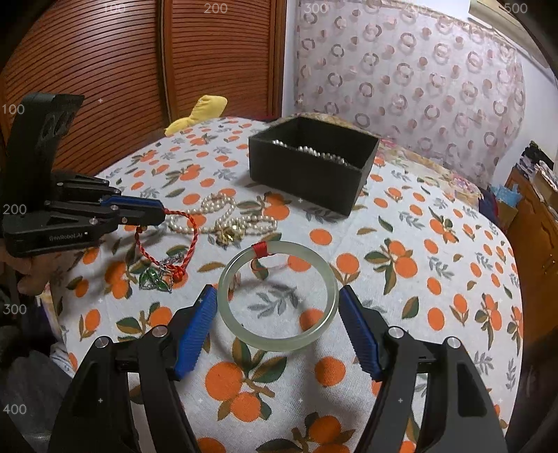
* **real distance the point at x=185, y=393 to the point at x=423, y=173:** 125.9 cm
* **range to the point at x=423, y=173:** 92.9 cm
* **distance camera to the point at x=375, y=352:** 6.6 cm
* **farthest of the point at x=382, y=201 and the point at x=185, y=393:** the point at x=382, y=201
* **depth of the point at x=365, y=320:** 8.1 cm
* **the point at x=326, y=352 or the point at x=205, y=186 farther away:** the point at x=205, y=186
